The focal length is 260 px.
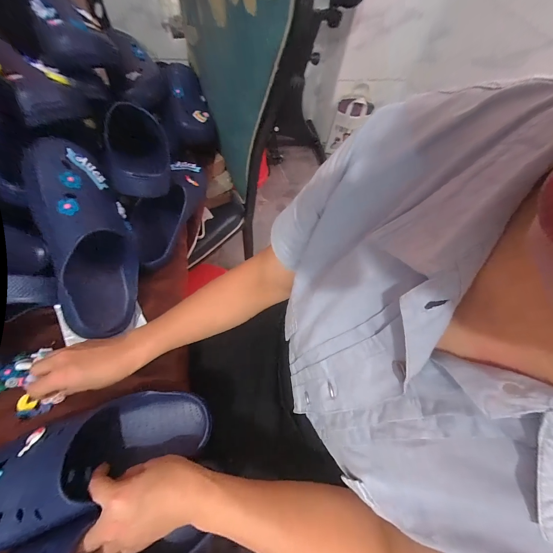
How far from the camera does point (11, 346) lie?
1.322 ft

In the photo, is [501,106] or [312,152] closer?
[501,106]

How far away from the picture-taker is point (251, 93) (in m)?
0.828

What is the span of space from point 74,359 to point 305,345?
11.97 inches

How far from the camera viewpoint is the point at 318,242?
252mm

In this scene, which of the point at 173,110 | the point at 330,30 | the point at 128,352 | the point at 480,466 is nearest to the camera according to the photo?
the point at 480,466

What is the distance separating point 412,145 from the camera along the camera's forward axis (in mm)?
184

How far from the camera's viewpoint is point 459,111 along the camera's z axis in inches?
6.73

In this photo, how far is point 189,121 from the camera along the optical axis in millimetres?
601

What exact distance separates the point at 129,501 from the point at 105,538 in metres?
0.036

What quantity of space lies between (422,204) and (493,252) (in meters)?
0.056

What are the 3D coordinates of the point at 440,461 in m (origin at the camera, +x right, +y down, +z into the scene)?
(0.107, 0.120, 0.166)

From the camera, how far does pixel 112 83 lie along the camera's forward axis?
1.684 feet

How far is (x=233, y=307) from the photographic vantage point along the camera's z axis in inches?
15.86

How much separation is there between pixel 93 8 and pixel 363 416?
56.96 inches

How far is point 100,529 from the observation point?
26.0cm

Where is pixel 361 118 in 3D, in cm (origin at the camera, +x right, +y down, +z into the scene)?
(49.3, -91.7, 148.2)

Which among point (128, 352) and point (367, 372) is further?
point (128, 352)

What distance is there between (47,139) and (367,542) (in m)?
0.625

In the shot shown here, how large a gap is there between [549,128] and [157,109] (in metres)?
0.684

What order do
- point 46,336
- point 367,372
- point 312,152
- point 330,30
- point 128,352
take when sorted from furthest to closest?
point 312,152 → point 330,30 → point 46,336 → point 128,352 → point 367,372

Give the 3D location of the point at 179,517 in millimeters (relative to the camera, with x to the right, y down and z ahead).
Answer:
(-105, 261, 277)

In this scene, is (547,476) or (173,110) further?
(173,110)
